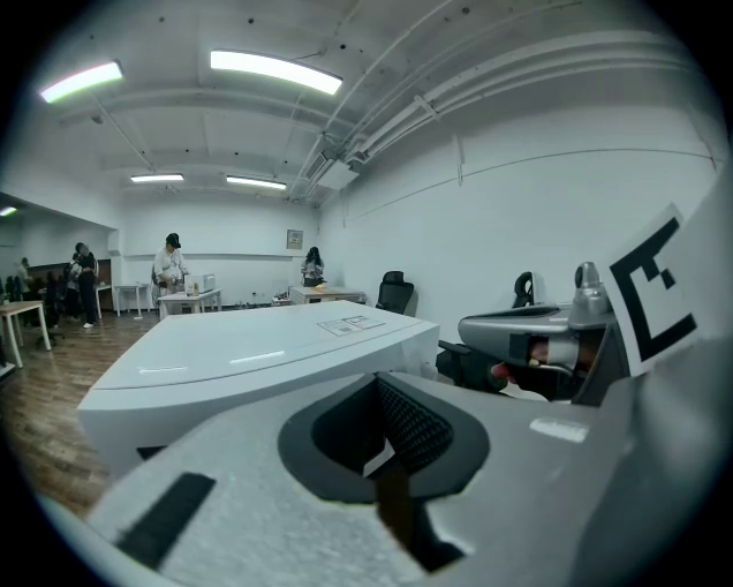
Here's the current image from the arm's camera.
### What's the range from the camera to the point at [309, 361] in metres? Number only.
0.16

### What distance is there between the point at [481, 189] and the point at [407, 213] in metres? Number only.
0.97

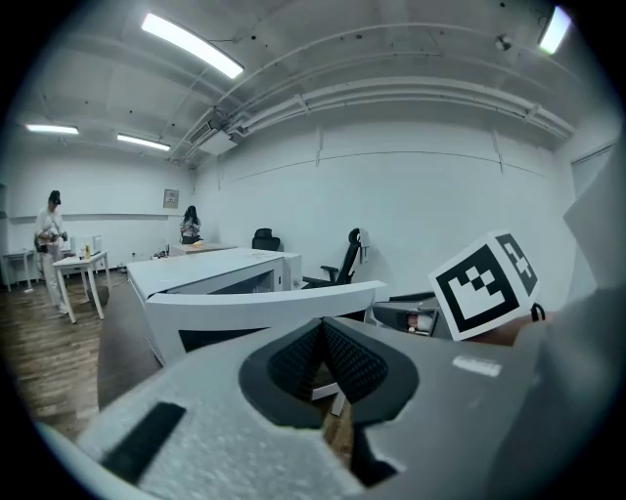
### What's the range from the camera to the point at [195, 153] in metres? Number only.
2.87

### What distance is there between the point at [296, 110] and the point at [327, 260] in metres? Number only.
2.11

